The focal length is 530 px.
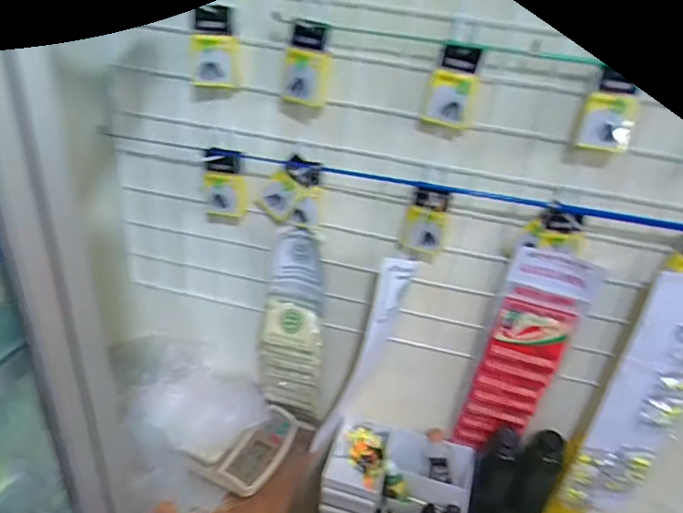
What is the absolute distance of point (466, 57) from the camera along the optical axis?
62.1 centimetres

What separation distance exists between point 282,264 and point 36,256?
479 millimetres

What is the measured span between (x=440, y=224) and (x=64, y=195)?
0.481 metres

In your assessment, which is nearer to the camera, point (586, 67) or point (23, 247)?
point (23, 247)

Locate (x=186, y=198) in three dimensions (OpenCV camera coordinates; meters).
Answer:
(-0.234, -0.088, 0.804)

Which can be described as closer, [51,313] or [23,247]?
[23,247]

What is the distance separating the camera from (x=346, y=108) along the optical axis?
2.219 ft

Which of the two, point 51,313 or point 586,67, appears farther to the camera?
point 586,67

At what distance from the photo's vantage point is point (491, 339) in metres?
0.774

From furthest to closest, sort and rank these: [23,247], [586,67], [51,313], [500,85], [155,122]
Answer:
[155,122]
[500,85]
[586,67]
[51,313]
[23,247]

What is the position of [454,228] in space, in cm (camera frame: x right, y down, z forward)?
(15.2, -3.8, 71.7)

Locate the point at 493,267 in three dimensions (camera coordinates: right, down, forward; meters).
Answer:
(0.213, 0.015, 0.748)

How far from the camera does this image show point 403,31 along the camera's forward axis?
627 millimetres

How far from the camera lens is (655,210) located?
591 mm

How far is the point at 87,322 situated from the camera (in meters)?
0.387

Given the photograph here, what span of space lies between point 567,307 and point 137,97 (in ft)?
2.126

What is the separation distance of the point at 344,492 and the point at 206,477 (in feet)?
0.705

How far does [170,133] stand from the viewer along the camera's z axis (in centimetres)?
74.6

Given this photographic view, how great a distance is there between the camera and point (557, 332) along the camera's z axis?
74.2 centimetres

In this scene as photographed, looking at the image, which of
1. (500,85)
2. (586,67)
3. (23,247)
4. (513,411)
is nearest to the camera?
(23,247)

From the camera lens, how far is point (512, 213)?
0.680 meters

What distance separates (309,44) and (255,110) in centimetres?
12.2

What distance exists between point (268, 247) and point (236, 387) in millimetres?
264
